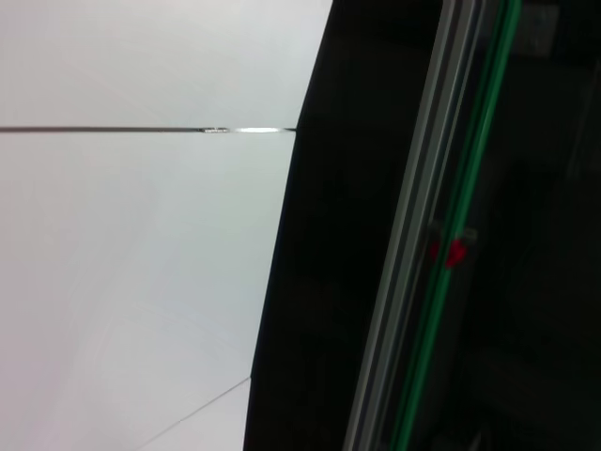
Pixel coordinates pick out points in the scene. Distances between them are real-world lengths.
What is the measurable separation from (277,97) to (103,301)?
1.112 ft

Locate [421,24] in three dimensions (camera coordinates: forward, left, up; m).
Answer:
(2.205, -0.484, 0.780)

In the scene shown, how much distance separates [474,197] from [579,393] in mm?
871

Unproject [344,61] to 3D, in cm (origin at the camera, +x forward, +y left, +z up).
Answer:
(235.0, -20.3, 68.4)

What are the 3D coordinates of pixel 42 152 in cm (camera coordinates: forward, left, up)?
(48.6, 21.2, 6.4)

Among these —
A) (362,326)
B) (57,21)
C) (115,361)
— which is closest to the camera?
(57,21)

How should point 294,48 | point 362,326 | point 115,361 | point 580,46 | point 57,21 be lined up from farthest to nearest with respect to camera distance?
point 362,326, point 580,46, point 294,48, point 115,361, point 57,21

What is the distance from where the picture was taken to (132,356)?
25.65 inches

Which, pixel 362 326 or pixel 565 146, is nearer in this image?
pixel 565 146

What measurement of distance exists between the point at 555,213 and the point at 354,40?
40.73 inches

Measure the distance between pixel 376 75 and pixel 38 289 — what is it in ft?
6.509

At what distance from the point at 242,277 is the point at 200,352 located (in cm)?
11.9

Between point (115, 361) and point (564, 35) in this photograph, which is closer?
point (115, 361)

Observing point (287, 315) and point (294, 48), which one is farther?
point (287, 315)

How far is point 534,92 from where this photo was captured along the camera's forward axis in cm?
215.6

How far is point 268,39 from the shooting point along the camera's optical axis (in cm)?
68.4

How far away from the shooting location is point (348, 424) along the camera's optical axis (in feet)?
8.327

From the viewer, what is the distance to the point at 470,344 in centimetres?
240.8

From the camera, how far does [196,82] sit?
24.13 inches

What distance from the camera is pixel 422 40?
221.1 cm

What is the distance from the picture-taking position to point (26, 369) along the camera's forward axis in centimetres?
52.9

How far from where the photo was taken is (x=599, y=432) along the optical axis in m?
2.270

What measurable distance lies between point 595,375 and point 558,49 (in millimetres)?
1249
